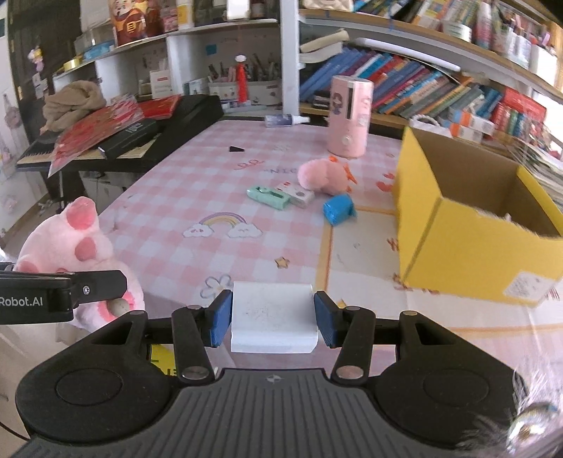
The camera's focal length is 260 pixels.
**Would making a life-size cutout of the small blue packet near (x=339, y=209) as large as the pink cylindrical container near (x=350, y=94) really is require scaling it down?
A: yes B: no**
B: no

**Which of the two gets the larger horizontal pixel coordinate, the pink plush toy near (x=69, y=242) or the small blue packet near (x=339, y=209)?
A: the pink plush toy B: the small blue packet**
B: the small blue packet

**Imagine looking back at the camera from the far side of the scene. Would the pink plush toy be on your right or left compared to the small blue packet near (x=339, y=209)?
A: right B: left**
A: right

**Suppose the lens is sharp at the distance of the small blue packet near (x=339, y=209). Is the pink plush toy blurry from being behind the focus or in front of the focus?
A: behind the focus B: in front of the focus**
B: in front of the focus

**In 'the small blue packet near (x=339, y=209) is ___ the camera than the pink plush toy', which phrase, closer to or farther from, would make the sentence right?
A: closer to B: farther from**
B: farther from

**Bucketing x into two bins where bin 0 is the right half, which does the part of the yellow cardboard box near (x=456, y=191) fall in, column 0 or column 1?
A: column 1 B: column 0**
B: column 0

